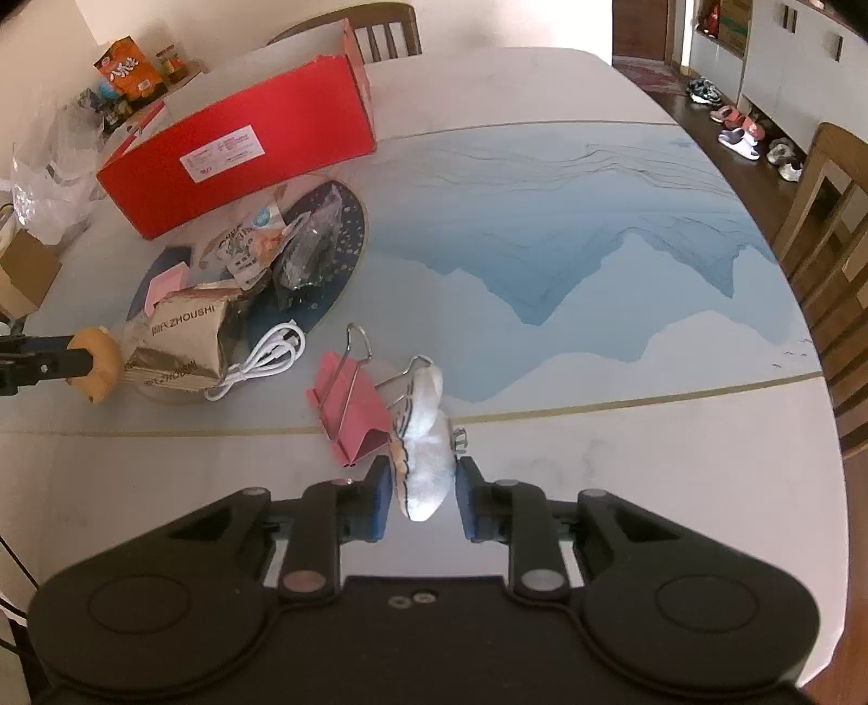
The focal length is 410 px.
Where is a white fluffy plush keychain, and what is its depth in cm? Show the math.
Position in the image: (420, 444)
Endpoints: (390, 447), (452, 439)
Size in the image = √((452 - 390)² + (447 - 439)²) = 63 px
Actual size ≈ 2.0 cm
Distance from the camera = focal length · actual size / size in the image = 410 · 2.0 / 63 = 13.0 cm
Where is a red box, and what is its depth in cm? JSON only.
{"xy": [285, 111], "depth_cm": 28.1}
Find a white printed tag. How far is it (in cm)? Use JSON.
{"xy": [236, 148], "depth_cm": 30.2}
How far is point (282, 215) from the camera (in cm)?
31.9
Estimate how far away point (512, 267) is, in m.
0.242
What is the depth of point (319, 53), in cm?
38.3
